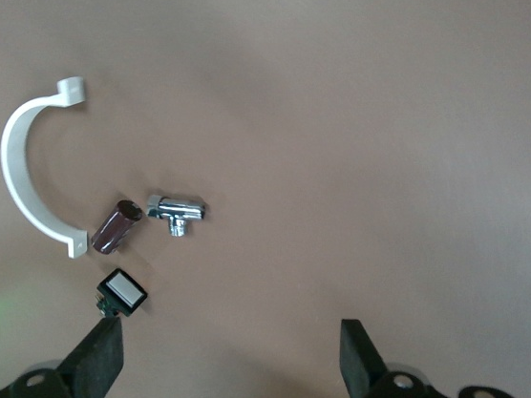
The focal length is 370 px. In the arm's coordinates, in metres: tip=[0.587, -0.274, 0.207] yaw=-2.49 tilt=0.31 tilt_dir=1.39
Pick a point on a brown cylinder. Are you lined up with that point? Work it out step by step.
Brown cylinder: pixel (116, 226)
Going straight down, the gripper lands at: (292, 202)
Offset right in the picture ~ -0.183 m
Offset up in the picture ~ -0.031 m
Picture right, in the arm's axes = (cos(yaw), sin(yaw)) = (cos(-2.49), sin(-2.49)) = (-0.795, -0.606)
Picture up, in the arm's axes = (-sin(yaw), cos(yaw)) = (0.606, -0.795)
Move = offset right * picture right + offset up * picture up = -0.183 * (-0.795, -0.606) + (-0.031) * (0.606, -0.795) = (0.127, 0.136) m
Goal = tip + move = (0.587, -0.274) + (0.127, 0.136) = (0.714, -0.138) m
Length of the move = sqrt(0.127**2 + 0.136**2) = 0.186 m
Lined up (within 0.02 m)? 0.186 >= 0.02, so no
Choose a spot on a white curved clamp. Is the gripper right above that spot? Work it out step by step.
White curved clamp: pixel (22, 178)
Going straight down, the gripper lands at: (292, 202)
Offset right in the picture ~ -0.312 m
Offset up in the picture ~ 0.014 m
Picture right, in the arm's axes = (cos(yaw), sin(yaw)) = (cos(-2.49), sin(-2.49)) = (-0.795, -0.606)
Picture up, in the arm's axes = (-sin(yaw), cos(yaw)) = (0.606, -0.795)
Move = offset right * picture right + offset up * picture up = -0.312 * (-0.795, -0.606) + 0.014 * (0.606, -0.795) = (0.257, 0.178) m
Goal = tip + move = (0.587, -0.274) + (0.257, 0.178) = (0.844, -0.096) m
Length of the move = sqrt(0.257**2 + 0.178**2) = 0.313 m
Lined up (within 0.02 m)? 0.313 >= 0.02, so no
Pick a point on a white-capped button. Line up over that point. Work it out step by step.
White-capped button: pixel (125, 293)
Going straight down, the gripper lands at: (292, 202)
Offset right in the picture ~ -0.188 m
Offset up in the picture ~ -0.114 m
Picture right, in the arm's axes = (cos(yaw), sin(yaw)) = (cos(-2.49), sin(-2.49)) = (-0.795, -0.606)
Picture up, in the arm's axes = (-sin(yaw), cos(yaw)) = (0.606, -0.795)
Move = offset right * picture right + offset up * picture up = -0.188 * (-0.795, -0.606) + (-0.114) * (0.606, -0.795) = (0.080, 0.205) m
Goal = tip + move = (0.587, -0.274) + (0.080, 0.205) = (0.667, -0.069) m
Length of the move = sqrt(0.080**2 + 0.205**2) = 0.220 m
Lined up already (within 0.02 m)? 0.220 >= 0.02, so no
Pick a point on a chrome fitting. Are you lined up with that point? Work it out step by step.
Chrome fitting: pixel (177, 212)
Going straight down, the gripper lands at: (292, 202)
Offset right in the picture ~ -0.115 m
Offset up in the picture ~ -0.012 m
Picture right, in the arm's axes = (cos(yaw), sin(yaw)) = (cos(-2.49), sin(-2.49)) = (-0.795, -0.606)
Picture up, in the arm's axes = (-sin(yaw), cos(yaw)) = (0.606, -0.795)
Move = offset right * picture right + offset up * picture up = -0.115 * (-0.795, -0.606) + (-0.012) * (0.606, -0.795) = (0.084, 0.079) m
Goal = tip + move = (0.587, -0.274) + (0.084, 0.079) = (0.671, -0.195) m
Length of the move = sqrt(0.084**2 + 0.079**2) = 0.115 m
Lined up (within 0.02 m)? 0.115 >= 0.02, so no
